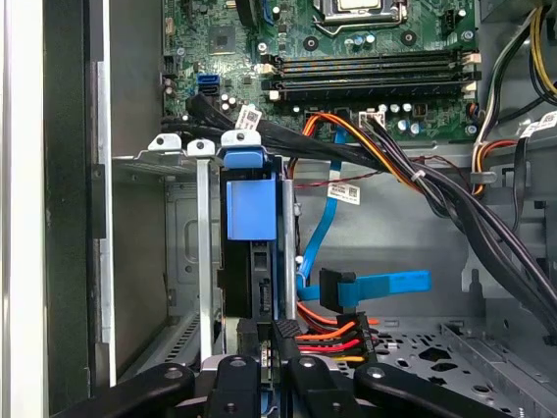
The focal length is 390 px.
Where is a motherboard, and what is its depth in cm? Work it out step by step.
Position in the image: (355, 32)
Opposite edges: (164, 44), (476, 44)
Size in the image = 476 - 164 = 312 px
Actual size: about 24.7 cm
Depth = focal length * actual size / size in the image = 390 * 24.7 / 312 = 30.9 cm
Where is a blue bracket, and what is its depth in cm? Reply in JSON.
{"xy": [396, 281], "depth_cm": 14.6}
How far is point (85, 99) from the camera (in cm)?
16.4
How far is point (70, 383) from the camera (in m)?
0.162
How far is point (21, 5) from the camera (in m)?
0.363
